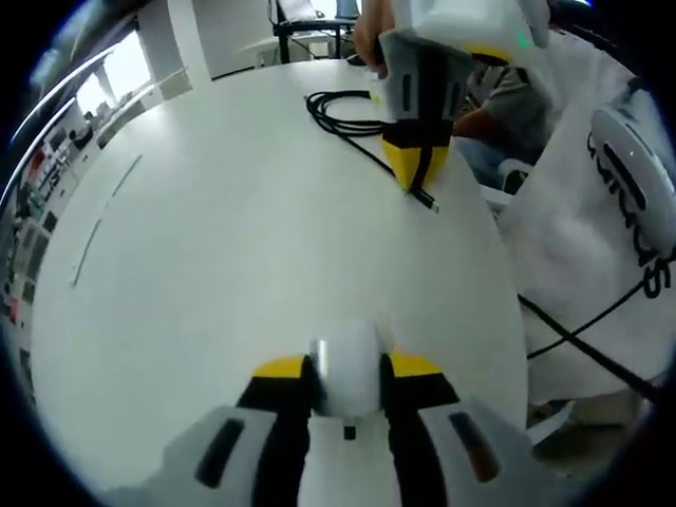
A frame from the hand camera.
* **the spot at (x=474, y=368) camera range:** 11.7cm
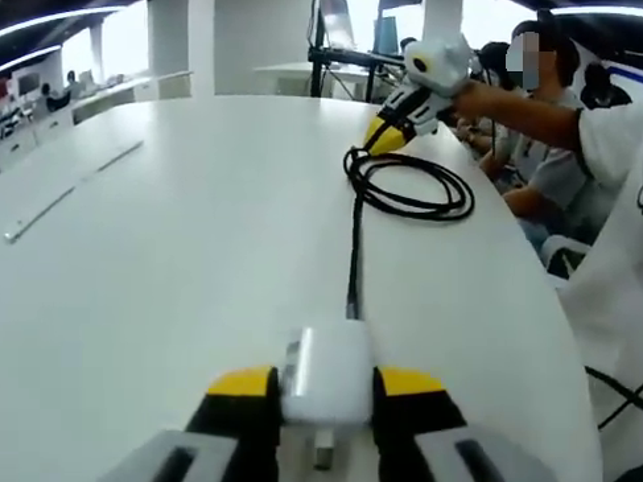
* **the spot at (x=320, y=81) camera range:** 88.2cm
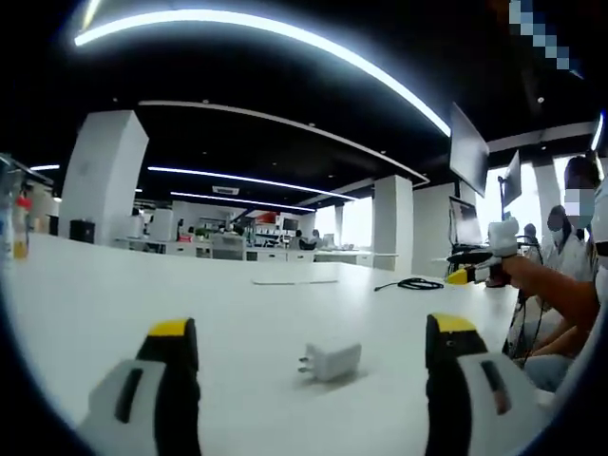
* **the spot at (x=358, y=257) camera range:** 326.0cm
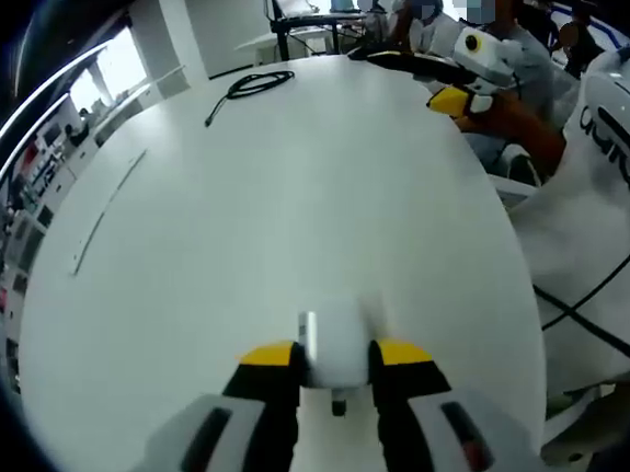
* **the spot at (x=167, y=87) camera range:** 241.8cm
